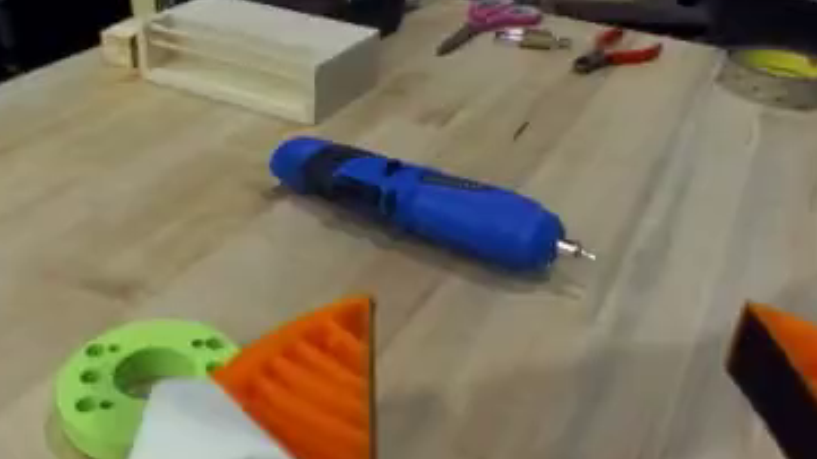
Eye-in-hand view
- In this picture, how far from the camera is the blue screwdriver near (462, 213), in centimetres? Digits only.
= 50.2
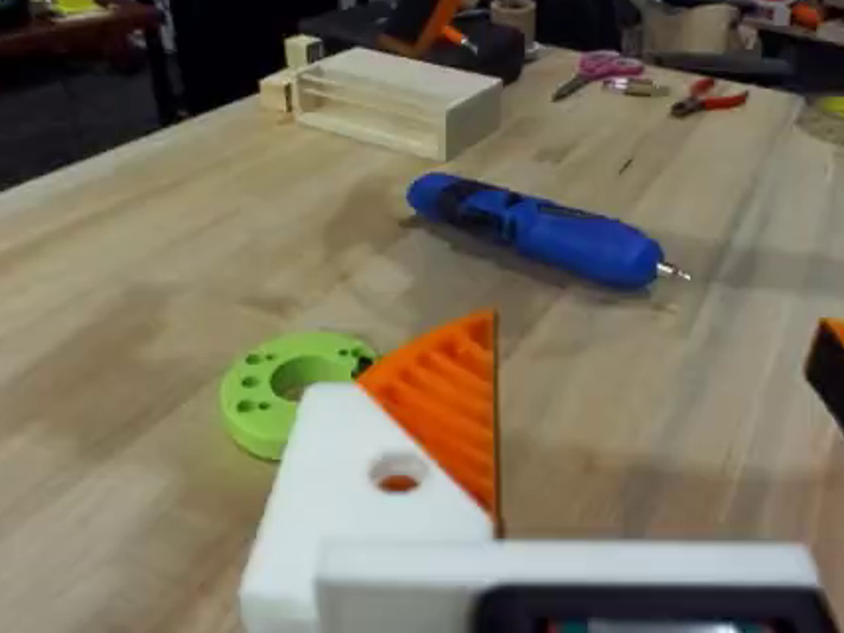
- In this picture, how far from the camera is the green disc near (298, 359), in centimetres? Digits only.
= 40.5
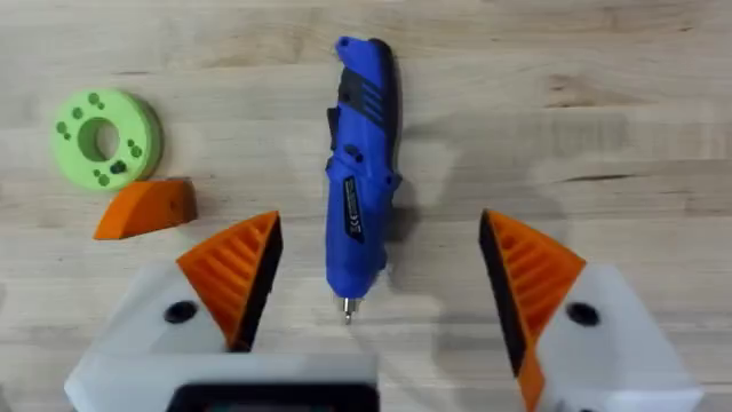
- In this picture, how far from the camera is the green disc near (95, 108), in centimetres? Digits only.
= 35.1
